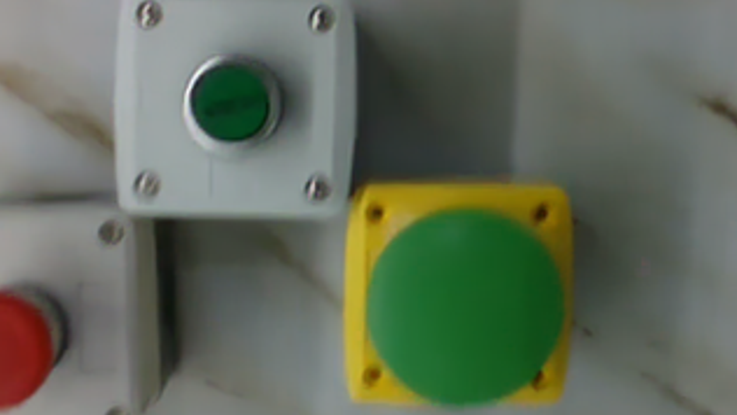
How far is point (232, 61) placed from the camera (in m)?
0.310

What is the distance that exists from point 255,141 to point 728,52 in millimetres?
191

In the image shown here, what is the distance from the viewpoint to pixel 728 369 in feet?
1.327

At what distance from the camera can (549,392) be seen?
0.337 metres

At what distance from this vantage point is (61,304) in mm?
331

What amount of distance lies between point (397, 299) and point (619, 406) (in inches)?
5.30

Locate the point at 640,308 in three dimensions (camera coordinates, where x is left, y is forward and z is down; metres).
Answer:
(-0.104, 0.402, 0.039)

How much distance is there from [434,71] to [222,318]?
0.403 feet

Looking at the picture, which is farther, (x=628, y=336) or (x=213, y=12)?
(x=628, y=336)

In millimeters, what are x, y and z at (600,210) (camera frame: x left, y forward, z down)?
(-88, 398, 1)

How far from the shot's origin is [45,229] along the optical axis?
0.330 metres

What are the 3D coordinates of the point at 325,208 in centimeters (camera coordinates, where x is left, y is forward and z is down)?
(1.3, 32.6, 0.0)

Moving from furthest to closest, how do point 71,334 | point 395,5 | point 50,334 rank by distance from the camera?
point 395,5 > point 71,334 > point 50,334

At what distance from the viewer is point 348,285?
33.7 cm

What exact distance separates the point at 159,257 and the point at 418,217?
0.116m

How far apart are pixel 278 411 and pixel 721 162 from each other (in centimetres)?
19.3

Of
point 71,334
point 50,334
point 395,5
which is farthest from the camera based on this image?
point 395,5

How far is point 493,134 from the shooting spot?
39.4cm

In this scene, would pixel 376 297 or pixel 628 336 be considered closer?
pixel 376 297

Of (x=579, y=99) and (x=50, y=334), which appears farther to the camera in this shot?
(x=579, y=99)

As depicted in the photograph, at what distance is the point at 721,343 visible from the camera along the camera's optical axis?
0.404 meters

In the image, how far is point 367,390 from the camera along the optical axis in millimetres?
339

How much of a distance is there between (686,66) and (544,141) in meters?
0.060
